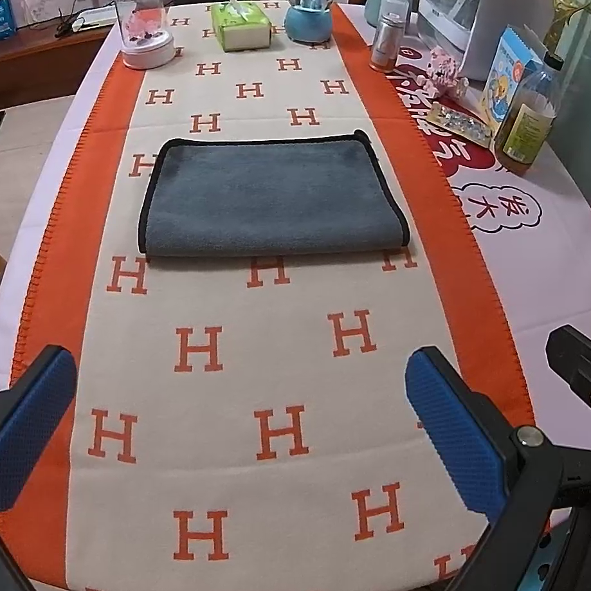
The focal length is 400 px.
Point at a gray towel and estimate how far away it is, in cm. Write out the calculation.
Pixel: (272, 201)
Opposite edges: (143, 203), (389, 190)
Apparent size = √((389 - 143)² + (203 - 190)²) = 246 px
Actual size ≈ 29.6 cm
Distance from the camera = focal length · actual size / apparent size = 400 · 29.6 / 246 = 48.1 cm
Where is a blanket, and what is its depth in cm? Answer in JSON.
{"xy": [240, 381], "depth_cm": 34.4}
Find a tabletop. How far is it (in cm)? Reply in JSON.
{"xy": [555, 265], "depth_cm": 40.2}
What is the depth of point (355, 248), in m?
0.413
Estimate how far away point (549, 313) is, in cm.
36.2
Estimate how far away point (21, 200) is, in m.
1.542
